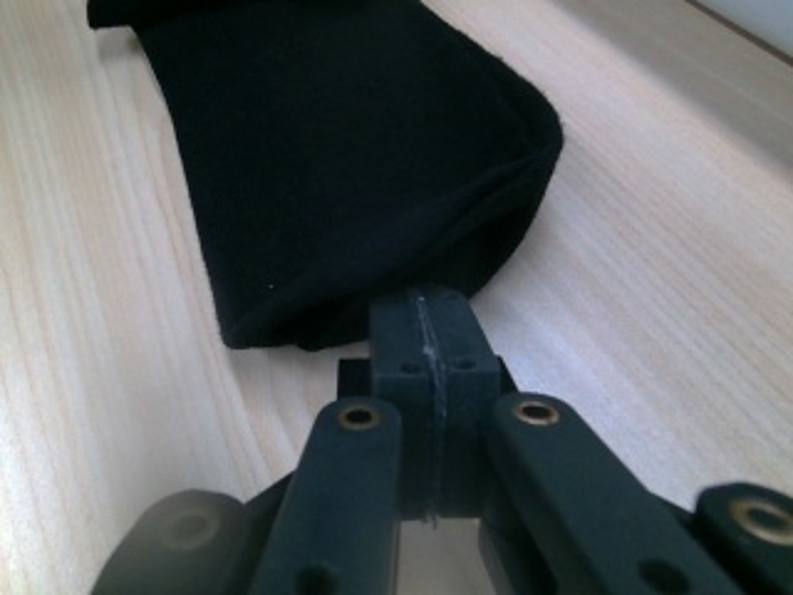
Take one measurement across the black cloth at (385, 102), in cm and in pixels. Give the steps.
Physical span ≈ 8.4 cm
Opposite edges: (188, 185), (495, 57)
Span in pixels = √((495 - 188)² + (185 - 57)²) = 333 px
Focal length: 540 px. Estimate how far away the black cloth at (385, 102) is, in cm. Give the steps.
Distance from the camera = focal length · physical span / span in pixels = 540 · 8.4 / 333 = 13.6 cm
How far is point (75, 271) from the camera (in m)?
0.140
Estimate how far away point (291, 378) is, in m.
0.117
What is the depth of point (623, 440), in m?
0.101
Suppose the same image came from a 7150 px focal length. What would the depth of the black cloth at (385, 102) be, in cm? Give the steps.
Distance from the camera = focal length · physical span / span in pixels = 7150 · 8.4 / 333 = 180.4 cm
